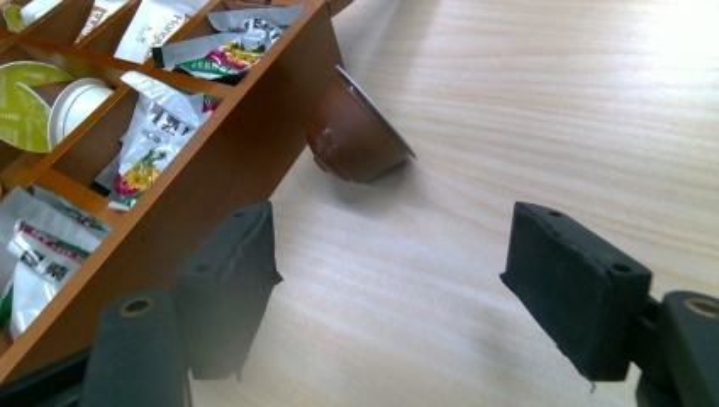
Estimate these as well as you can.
I'd like the distance from the camera to point column 477, row 248. Use centimetres.
Answer: 15.0
Please tell me whether point column 60, row 319 or point column 382, row 255 is farther from the camera.
Answer: point column 382, row 255
Please tell me whether point column 462, row 358 or point column 309, row 85 is farther from the camera.
Answer: point column 309, row 85
